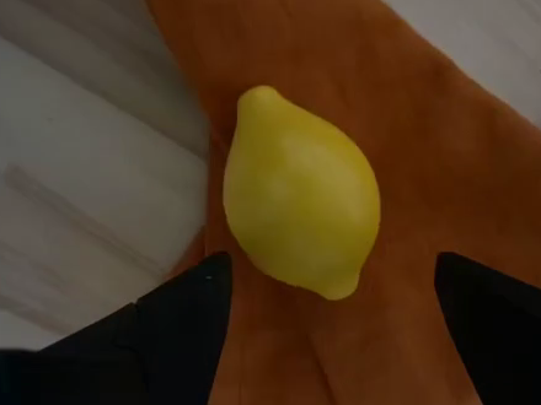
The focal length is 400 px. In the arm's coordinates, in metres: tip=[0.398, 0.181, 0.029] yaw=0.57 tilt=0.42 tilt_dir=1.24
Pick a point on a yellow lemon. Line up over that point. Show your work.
Yellow lemon: at (299, 210)
Going straight down, the gripper lands at: (335, 274)
Error right in the image ≈ -0.012 m
Error up in the image ≈ 0.018 m
Image right, in the arm's axes = (cos(yaw), sin(yaw)) = (cos(0.57), sin(0.57)) = (0.842, 0.540)
Image up, in the arm's axes = (-sin(yaw), cos(yaw)) = (-0.540, 0.842)
Move = error right × image right + error up × image up = -0.012 × (0.842, 0.540) + 0.018 × (-0.540, 0.842) = (-0.020, 0.009) m
Goal = tip + move = (0.398, 0.181) + (-0.020, 0.009) = (0.378, 0.190) m
Length of the move = √((-0.020)² + 0.009²) = 0.022 m
Lined up before moving (within 0.02 m)? 0.022 ≥ 0.02, so no
